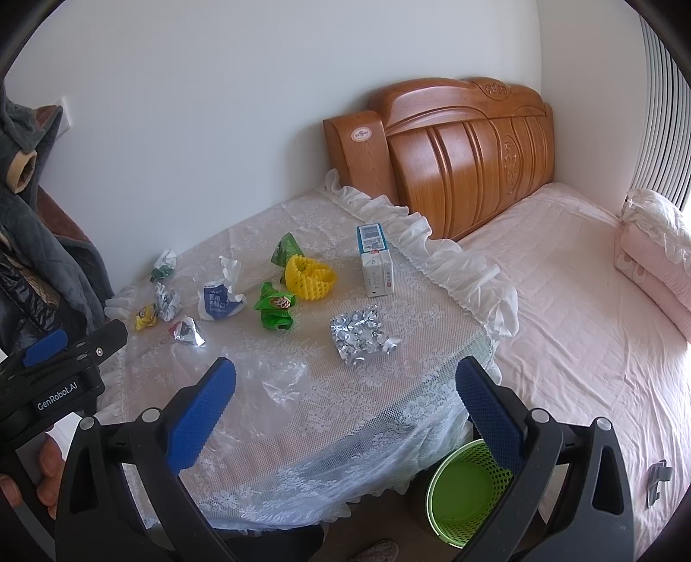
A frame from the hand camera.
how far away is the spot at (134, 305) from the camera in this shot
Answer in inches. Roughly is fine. 20
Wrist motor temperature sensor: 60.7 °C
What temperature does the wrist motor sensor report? 60.7 °C
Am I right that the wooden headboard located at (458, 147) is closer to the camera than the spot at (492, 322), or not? no
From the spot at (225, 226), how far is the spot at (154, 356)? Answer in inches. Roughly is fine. 16
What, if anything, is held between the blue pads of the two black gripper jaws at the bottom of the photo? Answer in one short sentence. The gripper jaws are open and holding nothing.
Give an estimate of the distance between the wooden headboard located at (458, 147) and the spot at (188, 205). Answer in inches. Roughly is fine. 32
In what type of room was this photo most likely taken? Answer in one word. Bedroom
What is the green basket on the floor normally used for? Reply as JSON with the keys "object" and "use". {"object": "green basket", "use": "holding trash"}
